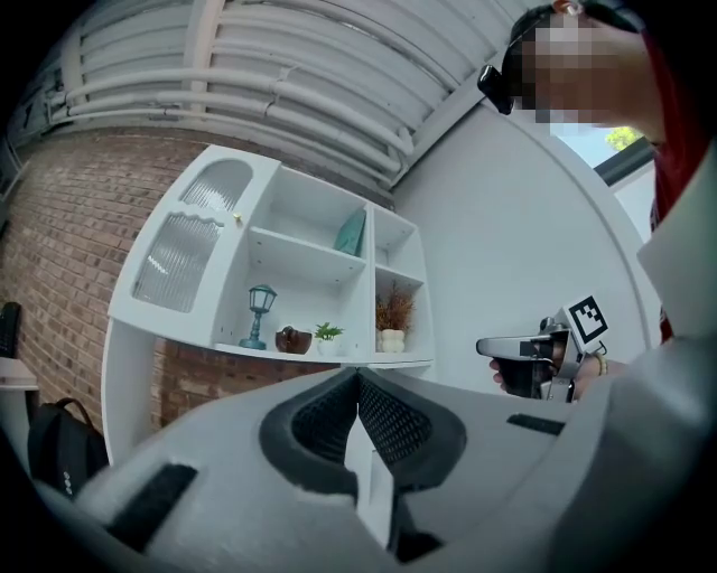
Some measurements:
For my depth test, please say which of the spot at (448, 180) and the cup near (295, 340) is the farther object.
the spot at (448, 180)
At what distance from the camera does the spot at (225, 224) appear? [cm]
~36.7 centimeters
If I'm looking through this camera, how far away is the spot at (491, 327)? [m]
~0.596 meters
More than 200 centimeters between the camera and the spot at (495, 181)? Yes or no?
no
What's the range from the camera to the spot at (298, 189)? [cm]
~63.5 centimeters
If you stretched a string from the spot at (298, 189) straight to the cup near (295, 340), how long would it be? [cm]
~59.9 centimeters
